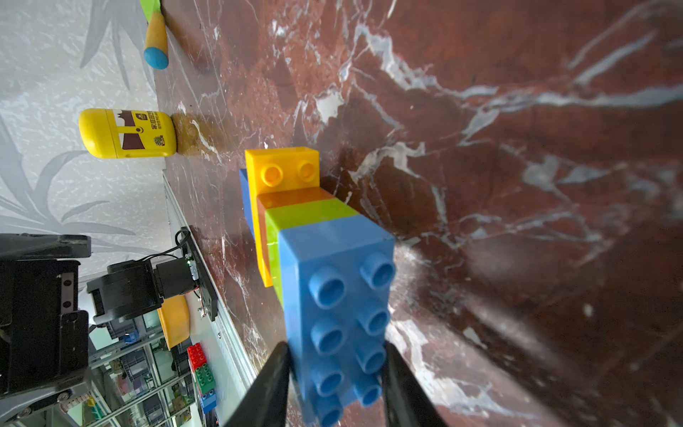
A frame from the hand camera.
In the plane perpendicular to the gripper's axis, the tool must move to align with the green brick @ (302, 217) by 0.01m left and 0.05m up.
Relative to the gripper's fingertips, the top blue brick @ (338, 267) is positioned 0.00m right, 0.05m up and 0.01m back.
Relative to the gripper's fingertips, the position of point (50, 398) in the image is lower.
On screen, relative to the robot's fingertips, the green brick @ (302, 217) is higher.
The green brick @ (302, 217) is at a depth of 0.09m.
